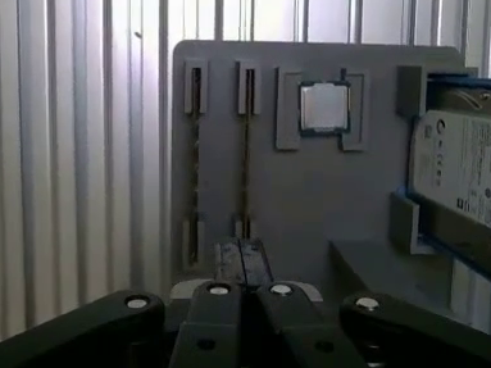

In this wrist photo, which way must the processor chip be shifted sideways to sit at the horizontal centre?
left
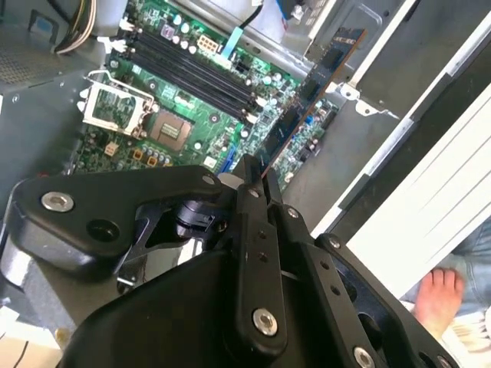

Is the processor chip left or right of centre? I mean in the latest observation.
left
